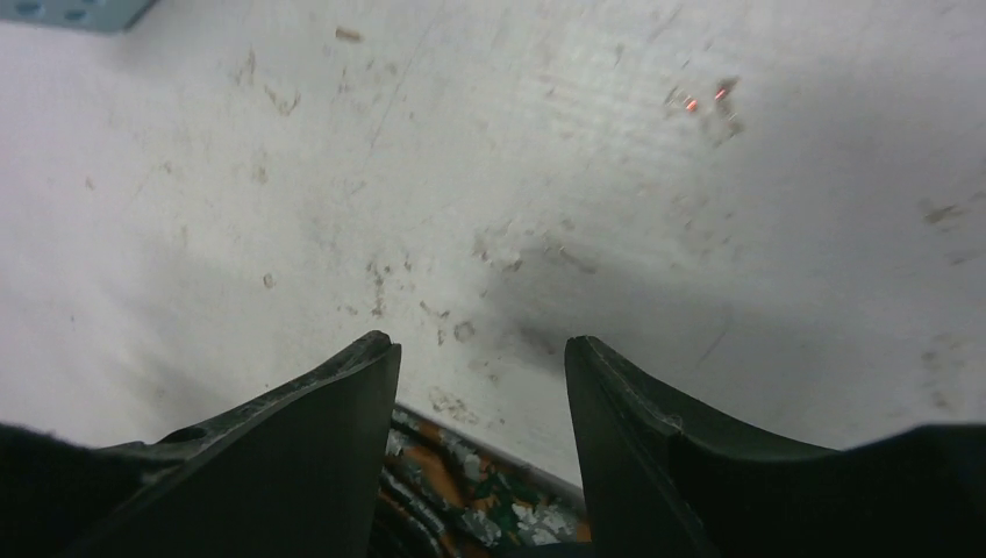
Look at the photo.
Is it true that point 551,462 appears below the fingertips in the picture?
yes
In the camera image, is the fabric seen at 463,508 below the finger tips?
yes
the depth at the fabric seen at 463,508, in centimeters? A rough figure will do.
19
